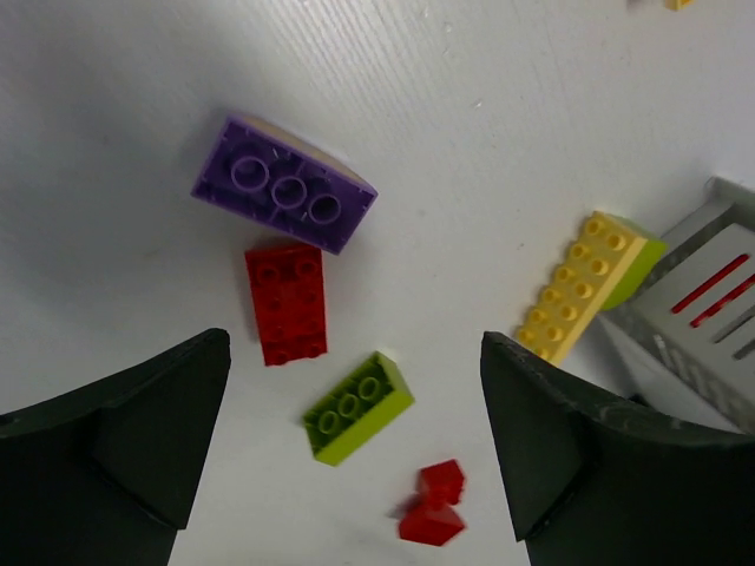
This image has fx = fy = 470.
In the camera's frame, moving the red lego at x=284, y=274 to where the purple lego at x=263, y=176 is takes 0.1 in to the left, 1.4 in up and 1.1 in back.
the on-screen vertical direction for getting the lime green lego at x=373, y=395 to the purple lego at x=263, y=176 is up
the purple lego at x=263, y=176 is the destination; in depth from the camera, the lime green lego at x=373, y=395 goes closer
